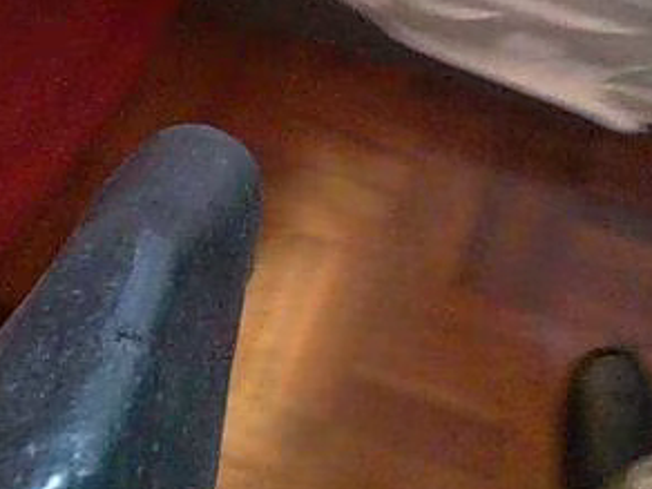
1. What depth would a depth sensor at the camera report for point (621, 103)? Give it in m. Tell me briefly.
Approximately 0.484 m.
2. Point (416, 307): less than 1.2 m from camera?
Yes
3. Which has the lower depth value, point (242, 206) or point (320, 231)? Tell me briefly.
Point (242, 206), by the look of it.
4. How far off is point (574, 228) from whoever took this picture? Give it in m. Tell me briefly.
It's roughly 0.661 m from the lens.
